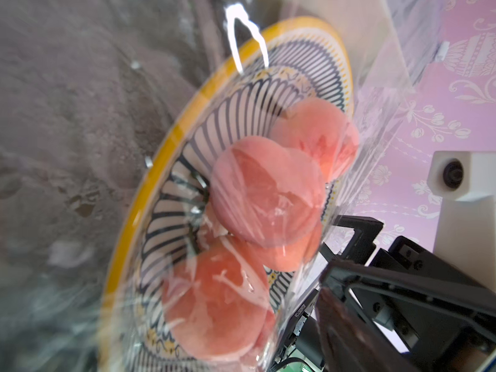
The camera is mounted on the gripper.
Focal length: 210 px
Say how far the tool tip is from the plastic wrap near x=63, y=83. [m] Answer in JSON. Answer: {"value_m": 0.097}
